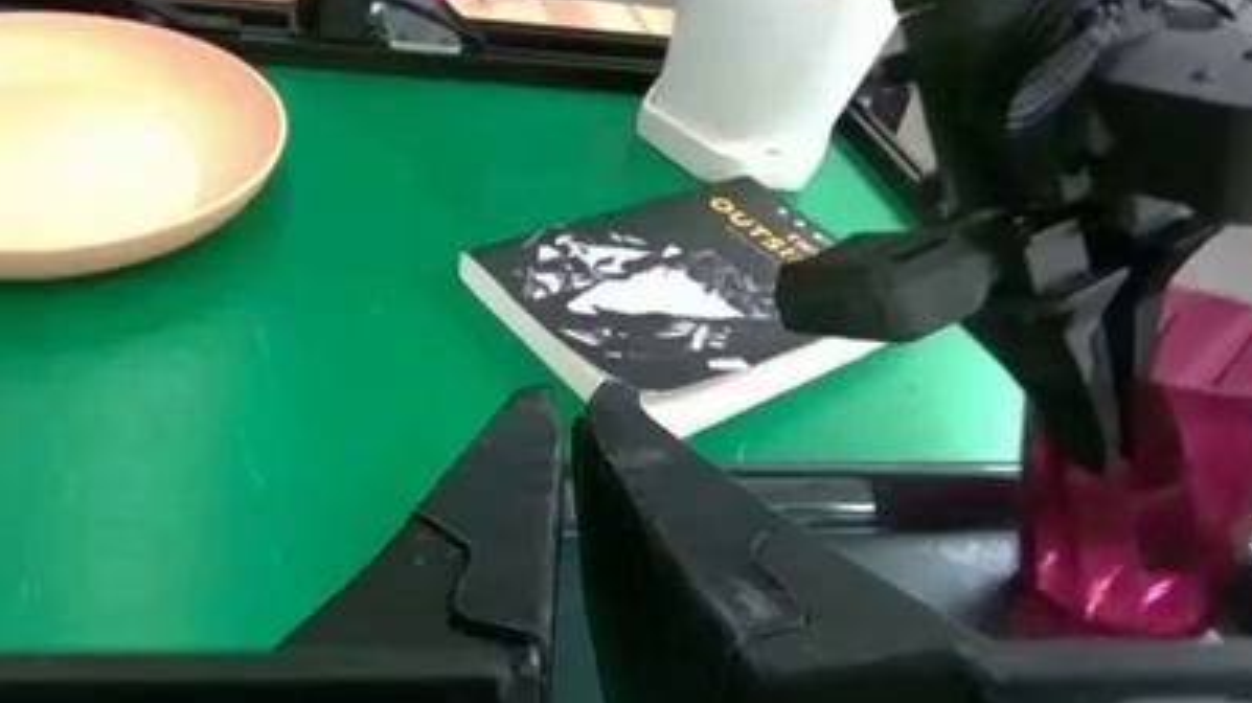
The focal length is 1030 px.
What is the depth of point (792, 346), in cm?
45.8
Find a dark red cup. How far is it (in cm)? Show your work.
Position in the image: (1140, 531)
Endpoints: (1072, 625), (1238, 301)
Size in pixels = sqrt((1238 - 1072)**2 + (625 - 301)**2) = 364 px
Physical size ~ 12.9 cm
Depth = focal length * physical size / size in pixels = 1030 * 12.9 / 364 = 36.5 cm
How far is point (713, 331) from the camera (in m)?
0.47
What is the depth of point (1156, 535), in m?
0.34
